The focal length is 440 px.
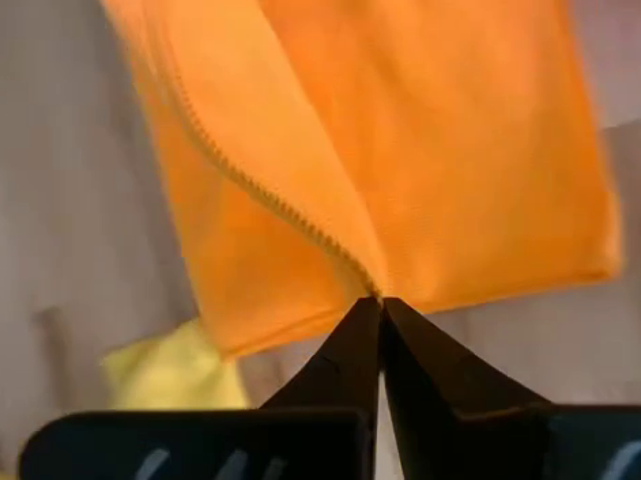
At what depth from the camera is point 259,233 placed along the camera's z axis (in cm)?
22.3

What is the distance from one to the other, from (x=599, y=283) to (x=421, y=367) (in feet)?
0.578

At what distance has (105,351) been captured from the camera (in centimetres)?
24.7

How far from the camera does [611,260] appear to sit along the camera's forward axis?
19.8 cm

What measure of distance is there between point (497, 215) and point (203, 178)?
146 millimetres

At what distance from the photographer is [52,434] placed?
0.036 m

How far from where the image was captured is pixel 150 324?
24.2 centimetres

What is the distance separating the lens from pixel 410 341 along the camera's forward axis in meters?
0.078

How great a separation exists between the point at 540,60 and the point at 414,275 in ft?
0.382

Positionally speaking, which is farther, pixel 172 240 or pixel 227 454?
pixel 172 240

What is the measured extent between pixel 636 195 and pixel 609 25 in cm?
8.0

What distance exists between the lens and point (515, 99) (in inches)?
7.93

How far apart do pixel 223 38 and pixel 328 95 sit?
5.5 centimetres

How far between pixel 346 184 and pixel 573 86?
11.5 centimetres

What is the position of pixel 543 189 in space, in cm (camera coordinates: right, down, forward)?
(10.5, -2.4, 20.1)

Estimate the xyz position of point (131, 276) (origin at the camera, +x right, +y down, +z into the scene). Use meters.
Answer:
(-0.102, 0.020, 0.243)

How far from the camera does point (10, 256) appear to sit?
25.6cm

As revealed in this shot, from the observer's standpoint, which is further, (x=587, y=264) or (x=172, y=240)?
(x=172, y=240)

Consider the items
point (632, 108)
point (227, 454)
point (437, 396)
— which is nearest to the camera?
point (227, 454)

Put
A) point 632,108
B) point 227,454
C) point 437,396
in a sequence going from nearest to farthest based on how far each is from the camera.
point 227,454 < point 437,396 < point 632,108

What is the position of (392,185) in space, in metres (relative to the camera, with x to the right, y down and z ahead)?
(0.035, -0.026, 0.210)

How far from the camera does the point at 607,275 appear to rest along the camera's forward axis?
199 millimetres

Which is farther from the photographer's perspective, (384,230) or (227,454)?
(384,230)
